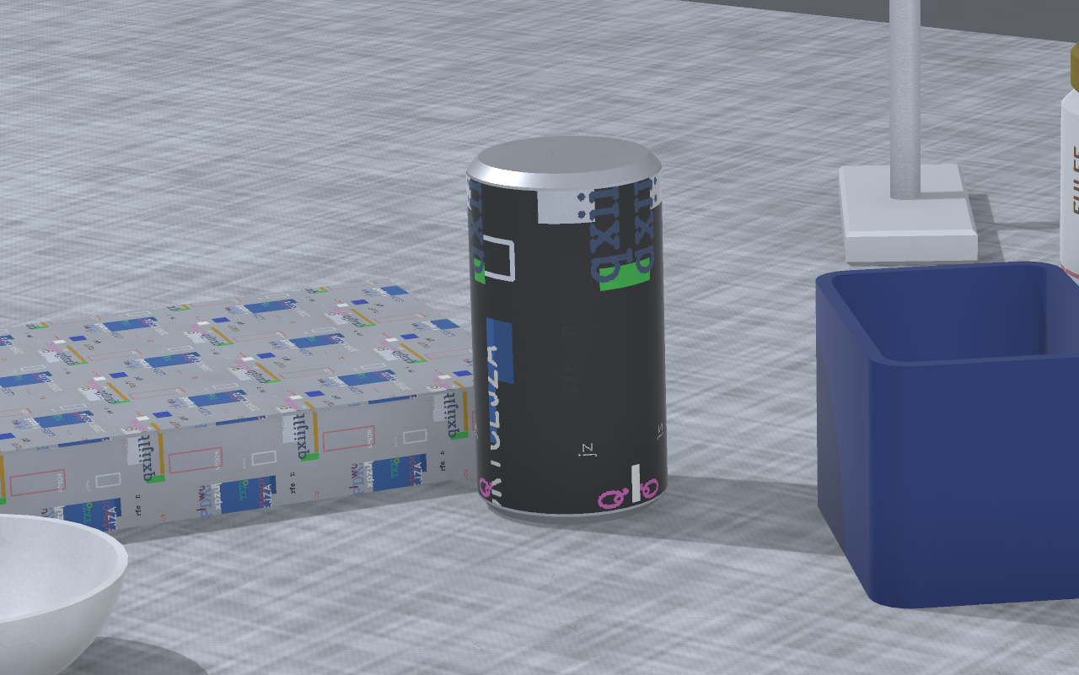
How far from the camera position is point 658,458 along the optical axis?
1.290 m

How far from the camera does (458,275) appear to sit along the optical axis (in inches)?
63.46

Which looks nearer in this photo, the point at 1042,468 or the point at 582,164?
the point at 1042,468

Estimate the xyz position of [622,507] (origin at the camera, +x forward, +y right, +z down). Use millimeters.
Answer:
(1280, 28, 58)

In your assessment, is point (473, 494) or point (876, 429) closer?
point (876, 429)

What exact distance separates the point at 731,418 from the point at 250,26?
0.845 meters

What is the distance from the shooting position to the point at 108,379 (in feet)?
4.433

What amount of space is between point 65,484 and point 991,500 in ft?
1.041

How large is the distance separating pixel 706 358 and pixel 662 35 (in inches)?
26.25

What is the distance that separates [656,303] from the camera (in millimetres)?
1276

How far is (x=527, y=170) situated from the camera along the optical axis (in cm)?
125.6

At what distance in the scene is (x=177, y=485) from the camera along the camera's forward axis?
129.5 centimetres

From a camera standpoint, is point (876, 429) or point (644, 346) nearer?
point (876, 429)

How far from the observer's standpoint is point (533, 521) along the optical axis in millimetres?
1285

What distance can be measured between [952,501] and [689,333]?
1.117 feet

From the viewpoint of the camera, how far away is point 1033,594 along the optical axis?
1193mm

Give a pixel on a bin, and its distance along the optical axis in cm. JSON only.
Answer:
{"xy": [951, 434], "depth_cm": 117.6}

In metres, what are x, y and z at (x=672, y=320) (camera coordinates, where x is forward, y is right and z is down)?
(1.532, 0.054, -0.007)
